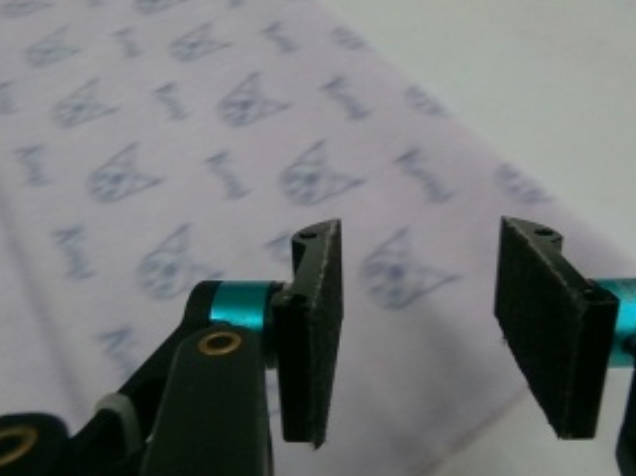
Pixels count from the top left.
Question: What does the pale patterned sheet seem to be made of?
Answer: It seems to be made of fabric.

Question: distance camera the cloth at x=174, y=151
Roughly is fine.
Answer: Approx. 224 millimeters

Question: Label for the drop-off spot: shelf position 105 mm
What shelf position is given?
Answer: 105 mm

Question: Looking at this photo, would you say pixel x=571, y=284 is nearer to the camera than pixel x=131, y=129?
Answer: Yes

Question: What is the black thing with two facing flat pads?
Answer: It is a gripper with two jaws.

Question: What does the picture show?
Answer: A black gripper with teal parts is open above a pale cloth printed with small blue designs, on a white surface.

